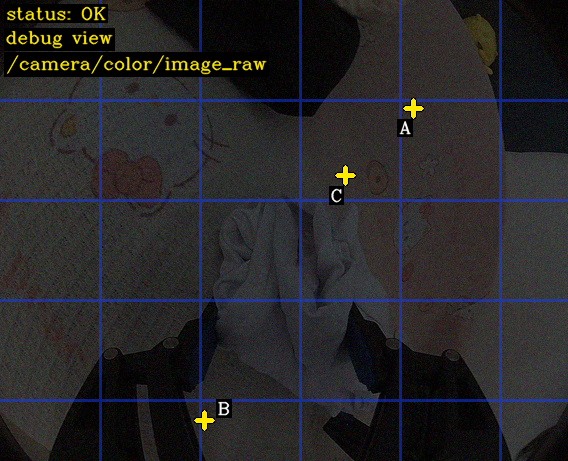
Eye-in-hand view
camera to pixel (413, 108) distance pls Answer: 0.305 m
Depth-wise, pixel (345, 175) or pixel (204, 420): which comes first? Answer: pixel (204, 420)
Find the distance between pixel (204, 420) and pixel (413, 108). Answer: 0.528 m
